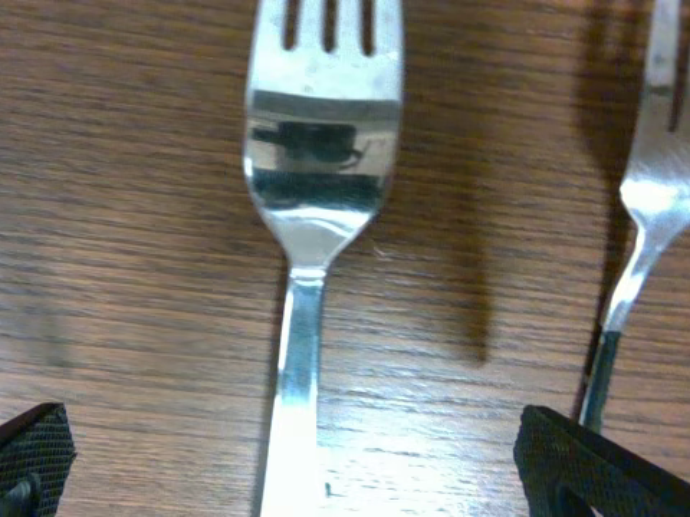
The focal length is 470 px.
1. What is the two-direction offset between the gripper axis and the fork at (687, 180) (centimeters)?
7.4 centimeters right, 4.8 centimeters up
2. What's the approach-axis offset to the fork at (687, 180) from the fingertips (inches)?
0.5 inches
